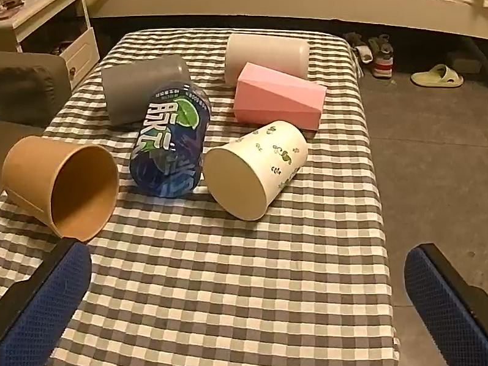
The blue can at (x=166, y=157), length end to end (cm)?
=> I'd put the blue can at (x=166, y=157) at 11.7 cm.
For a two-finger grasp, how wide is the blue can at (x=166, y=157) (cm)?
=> Approximately 6.1 cm.
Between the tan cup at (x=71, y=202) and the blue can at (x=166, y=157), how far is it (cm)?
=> roughly 12.0 cm
